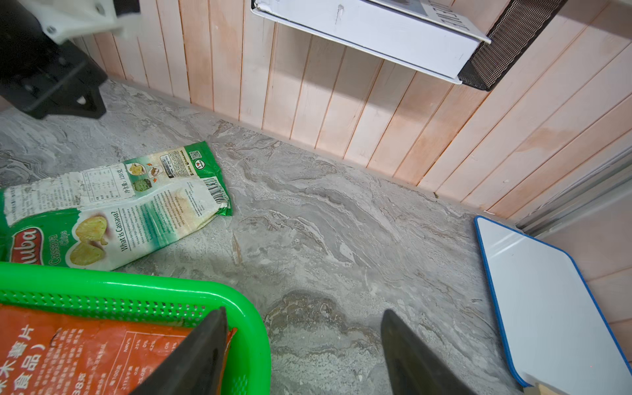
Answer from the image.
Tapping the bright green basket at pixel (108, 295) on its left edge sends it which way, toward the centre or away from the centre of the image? toward the centre
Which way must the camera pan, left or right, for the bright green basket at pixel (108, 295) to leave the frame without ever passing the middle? right
